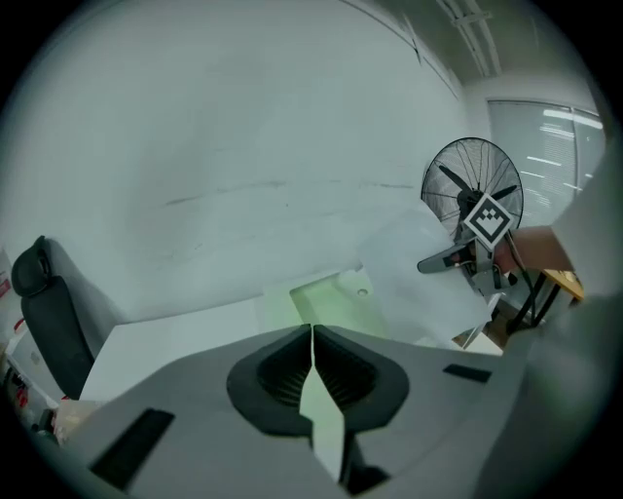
* **the spot at pixel (349,235) depth estimate (metres):** 0.574
* **the spot at pixel (270,316) depth estimate (metres):** 0.320
* **the sheet at (404,278) depth estimate (metres):** 0.285
* **the spot at pixel (258,285) depth estimate (metres):** 0.474
